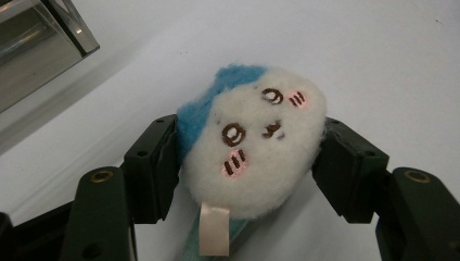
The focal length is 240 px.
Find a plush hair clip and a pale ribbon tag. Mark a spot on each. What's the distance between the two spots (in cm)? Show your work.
Plush hair clip: at (251, 126), depth ≈ 7.3 cm
Pale ribbon tag: at (215, 215), depth ≈ 7.3 cm
Difference across the image ≈ 3.0 cm
Depth difference = 7.3 − 7.3 = 0.0 cm
Distance = √(difference across the image² + depth difference²) = √(3.0² + 0.0²) = 3.0 cm
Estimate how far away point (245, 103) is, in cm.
7.6
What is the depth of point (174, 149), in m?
0.09
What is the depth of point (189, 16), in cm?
14.9
